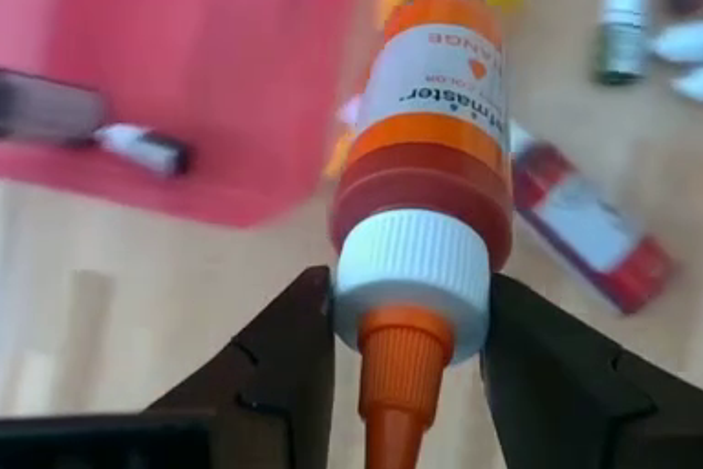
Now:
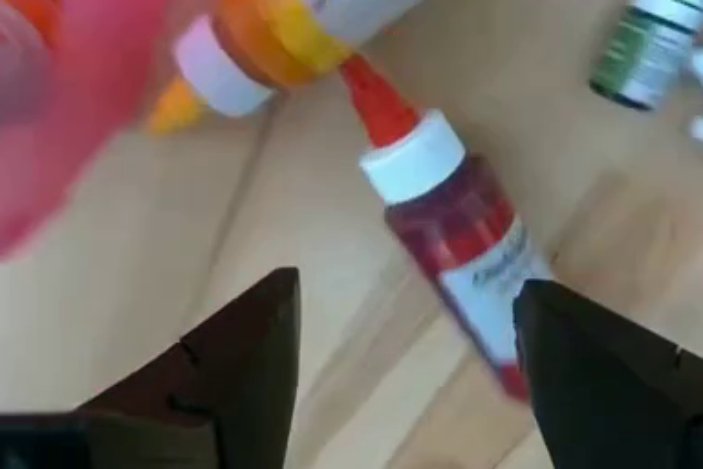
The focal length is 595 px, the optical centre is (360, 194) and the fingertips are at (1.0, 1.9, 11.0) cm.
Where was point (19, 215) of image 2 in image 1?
[264, 204]
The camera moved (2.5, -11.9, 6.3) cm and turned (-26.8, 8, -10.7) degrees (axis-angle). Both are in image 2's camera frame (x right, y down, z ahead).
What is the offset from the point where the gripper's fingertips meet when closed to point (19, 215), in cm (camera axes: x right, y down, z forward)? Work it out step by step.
In image 1: (264, 204)
Lens distortion: small
With the camera's turn undone = (264, 204) rotated by (26.8, -8, 10.7) degrees = (187, -129)
Parallax in y = -129 - 215 = -344 px
Pixels from centre = -129 - 194 = -323 px
Depth = (focal length × move down - pixels from centre × move ahead) / parallax = (595 × (-11.9) - (-323) × 6.3) / (-344) = (-7080.5 - (-2034.9)) / (-344) = -5045.6 / (-344) = 14.7 cm
Right of the camera = (x - centre x) × depth / focal length = (19 - 360) × 14.7 / 595 = -8.4 cm
Down from the camera = (y - centre y) × depth / focal length = (215 - 194) × 14.7 / 595 = 0.5 cm
From the fingertips = (right, down, depth) - fingertips = (-8.4, 0.5, 14.7) - (1.0, 1.9, 11.0) = (-9.4, -1.4, 3.7) cm
Between the fingers? no
